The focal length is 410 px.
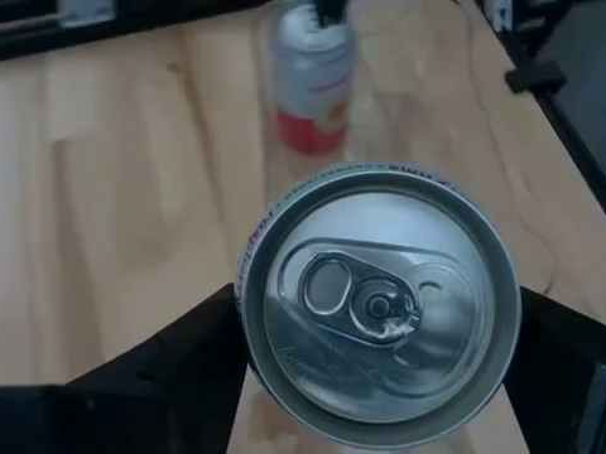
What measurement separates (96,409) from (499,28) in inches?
20.22

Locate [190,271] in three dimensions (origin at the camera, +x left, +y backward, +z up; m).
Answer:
(0.094, -0.345, -0.037)

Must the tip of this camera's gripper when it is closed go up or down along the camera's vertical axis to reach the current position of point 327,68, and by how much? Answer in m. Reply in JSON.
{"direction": "up", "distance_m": 0.125}

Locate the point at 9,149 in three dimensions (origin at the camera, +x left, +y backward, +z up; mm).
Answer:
(276, -395, 73)

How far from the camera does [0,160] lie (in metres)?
0.391

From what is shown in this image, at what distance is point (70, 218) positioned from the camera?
0.366 meters

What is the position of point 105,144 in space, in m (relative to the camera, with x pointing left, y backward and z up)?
(0.186, -0.394, 0.078)

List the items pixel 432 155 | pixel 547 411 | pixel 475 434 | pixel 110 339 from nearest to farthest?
pixel 547 411 → pixel 475 434 → pixel 110 339 → pixel 432 155

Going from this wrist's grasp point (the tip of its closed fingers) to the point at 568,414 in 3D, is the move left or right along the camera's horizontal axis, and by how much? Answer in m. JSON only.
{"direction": "right", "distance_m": 0.030}

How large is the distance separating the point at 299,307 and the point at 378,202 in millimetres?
27

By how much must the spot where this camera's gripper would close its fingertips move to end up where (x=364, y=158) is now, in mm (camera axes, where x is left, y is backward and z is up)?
(-42, -271, 84)

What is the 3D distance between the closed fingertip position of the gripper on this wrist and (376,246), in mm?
30

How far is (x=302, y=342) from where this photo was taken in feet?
0.277

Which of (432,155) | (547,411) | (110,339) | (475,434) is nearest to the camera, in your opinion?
(547,411)

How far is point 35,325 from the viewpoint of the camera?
33.2 centimetres

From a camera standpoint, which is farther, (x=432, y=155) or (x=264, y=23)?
(x=264, y=23)

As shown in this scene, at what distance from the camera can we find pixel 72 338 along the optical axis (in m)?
0.327

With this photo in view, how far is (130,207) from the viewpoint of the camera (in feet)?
1.209

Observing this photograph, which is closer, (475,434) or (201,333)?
(201,333)

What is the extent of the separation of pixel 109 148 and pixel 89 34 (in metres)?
0.141

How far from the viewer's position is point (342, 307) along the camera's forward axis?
8.3 centimetres

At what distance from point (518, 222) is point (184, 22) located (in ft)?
1.305

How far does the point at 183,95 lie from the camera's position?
41.2 cm

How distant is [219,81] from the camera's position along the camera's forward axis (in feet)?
1.371

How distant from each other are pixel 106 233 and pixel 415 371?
339 millimetres

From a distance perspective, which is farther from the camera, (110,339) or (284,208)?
(110,339)

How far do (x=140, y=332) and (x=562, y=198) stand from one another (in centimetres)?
38.0
